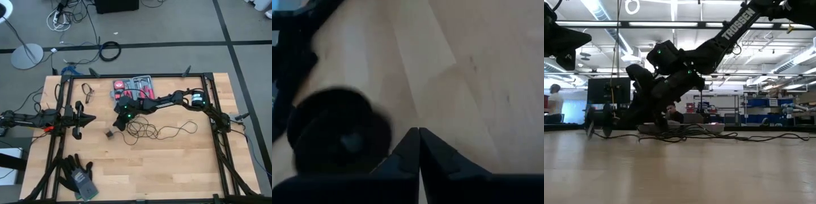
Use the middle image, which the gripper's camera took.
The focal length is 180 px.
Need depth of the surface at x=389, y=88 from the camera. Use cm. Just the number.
17.0
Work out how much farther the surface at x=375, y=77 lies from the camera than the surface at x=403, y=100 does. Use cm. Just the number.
3.2
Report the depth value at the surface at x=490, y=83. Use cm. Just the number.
11.6
